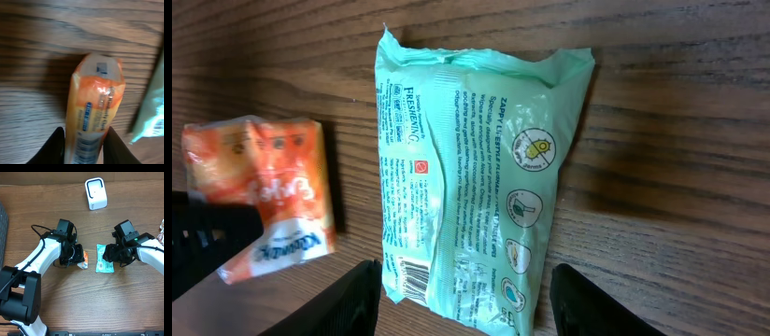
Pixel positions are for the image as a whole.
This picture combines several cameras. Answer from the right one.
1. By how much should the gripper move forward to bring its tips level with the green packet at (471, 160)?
2.2 centimeters forward.
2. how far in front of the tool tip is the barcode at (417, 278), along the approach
The barcode at (417, 278) is 3.2 centimeters ahead.
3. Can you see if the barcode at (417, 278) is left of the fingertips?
Yes.
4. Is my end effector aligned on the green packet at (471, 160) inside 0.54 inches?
No.
